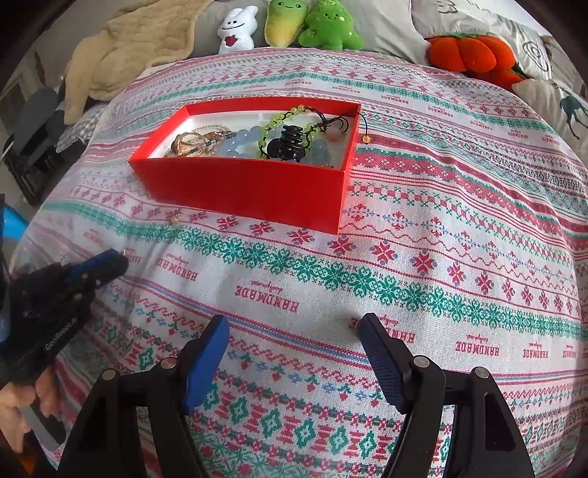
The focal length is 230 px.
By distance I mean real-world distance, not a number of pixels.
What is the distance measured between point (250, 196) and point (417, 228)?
4.72 inches

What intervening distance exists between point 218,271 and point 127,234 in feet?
0.375

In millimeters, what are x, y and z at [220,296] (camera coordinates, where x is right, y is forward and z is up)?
(-47, 137, -24)

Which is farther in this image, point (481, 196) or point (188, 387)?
point (481, 196)

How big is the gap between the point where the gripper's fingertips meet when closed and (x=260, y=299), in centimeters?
2.5

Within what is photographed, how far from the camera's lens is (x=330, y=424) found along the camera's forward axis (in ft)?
0.309

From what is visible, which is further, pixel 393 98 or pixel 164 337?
pixel 393 98

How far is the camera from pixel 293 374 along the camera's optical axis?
0.362 ft

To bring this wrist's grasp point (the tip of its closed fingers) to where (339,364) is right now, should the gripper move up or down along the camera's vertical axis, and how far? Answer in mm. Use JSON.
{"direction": "down", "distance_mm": 21}

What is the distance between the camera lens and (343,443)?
0.087 m

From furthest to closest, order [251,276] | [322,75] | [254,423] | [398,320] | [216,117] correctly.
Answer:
1. [322,75]
2. [216,117]
3. [251,276]
4. [398,320]
5. [254,423]

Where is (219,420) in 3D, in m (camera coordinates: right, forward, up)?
(-0.041, 0.096, -0.088)

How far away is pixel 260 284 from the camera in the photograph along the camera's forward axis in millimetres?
138

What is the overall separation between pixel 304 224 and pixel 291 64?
0.334m

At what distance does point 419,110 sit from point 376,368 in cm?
32.4

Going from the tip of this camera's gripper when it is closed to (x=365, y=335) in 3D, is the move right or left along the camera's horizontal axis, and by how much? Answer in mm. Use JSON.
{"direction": "right", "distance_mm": 34}

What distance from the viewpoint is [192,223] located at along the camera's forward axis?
16.7 cm

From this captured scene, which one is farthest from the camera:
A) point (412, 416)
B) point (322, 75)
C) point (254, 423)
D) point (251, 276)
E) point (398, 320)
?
point (322, 75)

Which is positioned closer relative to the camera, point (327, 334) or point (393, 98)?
point (327, 334)

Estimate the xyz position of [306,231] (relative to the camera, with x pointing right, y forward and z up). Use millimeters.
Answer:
(8, 158, 19)

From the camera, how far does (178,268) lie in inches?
5.85

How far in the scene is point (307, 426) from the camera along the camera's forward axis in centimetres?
9.4

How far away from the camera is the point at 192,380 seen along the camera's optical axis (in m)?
0.066

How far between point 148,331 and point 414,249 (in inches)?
7.46

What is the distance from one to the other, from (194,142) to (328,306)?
0.164 m

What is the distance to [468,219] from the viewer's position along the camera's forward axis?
145 mm

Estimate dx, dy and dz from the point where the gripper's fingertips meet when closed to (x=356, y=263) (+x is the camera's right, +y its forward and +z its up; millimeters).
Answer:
(37, 9, 34)
